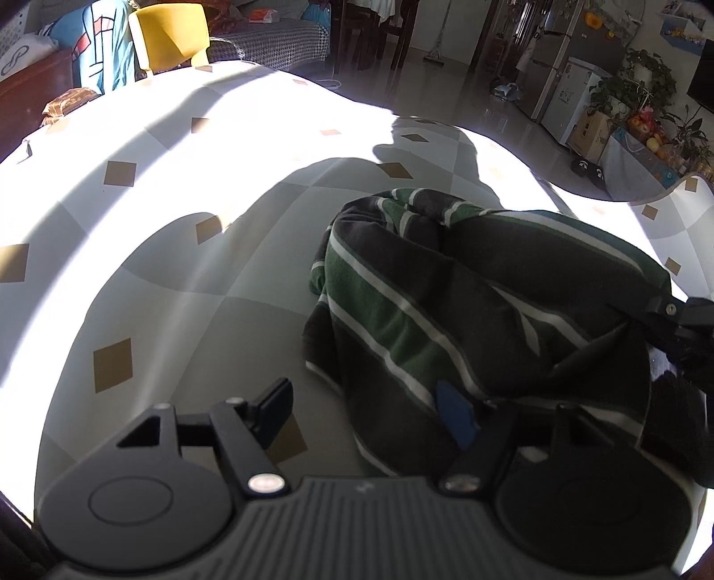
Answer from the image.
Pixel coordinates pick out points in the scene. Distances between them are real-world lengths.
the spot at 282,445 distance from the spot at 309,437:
2 cm.
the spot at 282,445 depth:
19 cm.
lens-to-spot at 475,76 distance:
331 cm.
